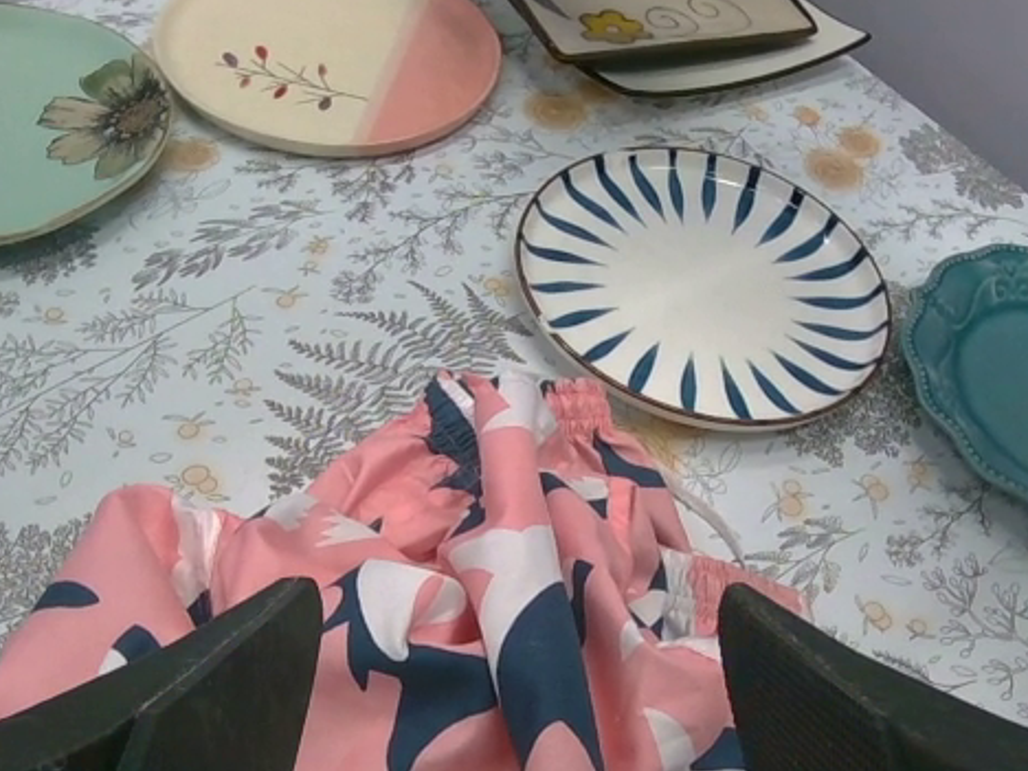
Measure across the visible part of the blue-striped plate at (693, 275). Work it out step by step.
Actual size ≈ 20.1 cm
Edge pixels: (532, 202), (874, 373)
Size in pixels = √((874 - 532)² + (373 - 202)²) = 382 px
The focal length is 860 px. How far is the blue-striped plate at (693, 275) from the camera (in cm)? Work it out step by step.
Distance = focal length · actual size / size in pixels = 860 · 20.1 / 382 = 45.3 cm
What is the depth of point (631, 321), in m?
0.441
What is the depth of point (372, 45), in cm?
53.9
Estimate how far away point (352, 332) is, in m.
0.423
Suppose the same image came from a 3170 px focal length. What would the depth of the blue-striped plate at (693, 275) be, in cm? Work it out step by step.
Distance = focal length · actual size / size in pixels = 3170 · 20.1 / 382 = 166.8 cm
